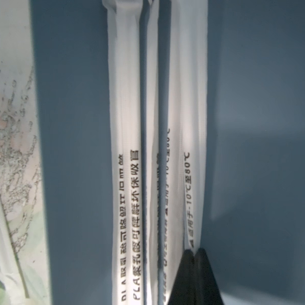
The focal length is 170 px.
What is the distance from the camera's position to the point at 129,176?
0.11 m

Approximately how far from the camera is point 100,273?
11.3 cm

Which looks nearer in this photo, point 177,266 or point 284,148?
point 284,148

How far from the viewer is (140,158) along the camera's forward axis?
108 mm

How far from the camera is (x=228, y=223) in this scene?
0.296ft

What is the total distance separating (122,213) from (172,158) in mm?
48

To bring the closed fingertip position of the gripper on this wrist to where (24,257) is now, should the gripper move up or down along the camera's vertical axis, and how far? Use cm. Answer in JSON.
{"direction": "down", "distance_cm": 2.8}

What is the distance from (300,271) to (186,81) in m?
0.11

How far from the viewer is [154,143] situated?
0.10 m

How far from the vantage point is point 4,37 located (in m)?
0.16

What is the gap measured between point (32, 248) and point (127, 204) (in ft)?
0.33

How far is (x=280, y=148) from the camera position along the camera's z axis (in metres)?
0.07

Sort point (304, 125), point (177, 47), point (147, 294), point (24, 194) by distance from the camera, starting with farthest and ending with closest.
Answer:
point (24, 194) > point (147, 294) > point (177, 47) > point (304, 125)

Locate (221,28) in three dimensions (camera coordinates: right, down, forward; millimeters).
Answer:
(35, -58, 82)

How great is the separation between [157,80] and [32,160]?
11.5 cm

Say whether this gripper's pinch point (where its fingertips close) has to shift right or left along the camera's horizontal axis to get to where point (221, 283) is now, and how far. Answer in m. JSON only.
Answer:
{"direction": "right", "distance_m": 0.020}

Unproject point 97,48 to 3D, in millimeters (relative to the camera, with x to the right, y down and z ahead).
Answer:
(-28, -52, 102)

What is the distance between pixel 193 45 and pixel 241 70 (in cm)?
2.7

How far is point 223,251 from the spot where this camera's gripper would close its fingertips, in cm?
2.0

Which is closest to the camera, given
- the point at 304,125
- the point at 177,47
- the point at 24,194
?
the point at 304,125

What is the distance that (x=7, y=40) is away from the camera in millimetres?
154

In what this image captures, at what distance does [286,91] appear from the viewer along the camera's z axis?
0.235 ft

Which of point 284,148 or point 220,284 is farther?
point 220,284

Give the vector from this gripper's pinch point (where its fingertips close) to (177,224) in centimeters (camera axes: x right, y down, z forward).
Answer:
(-0.5, -1.2, 1.0)

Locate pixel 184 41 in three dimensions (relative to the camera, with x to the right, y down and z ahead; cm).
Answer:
(1.7, -5.4, 8.8)

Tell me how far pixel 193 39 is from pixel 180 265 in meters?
0.10

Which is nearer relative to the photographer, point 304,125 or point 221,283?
point 304,125
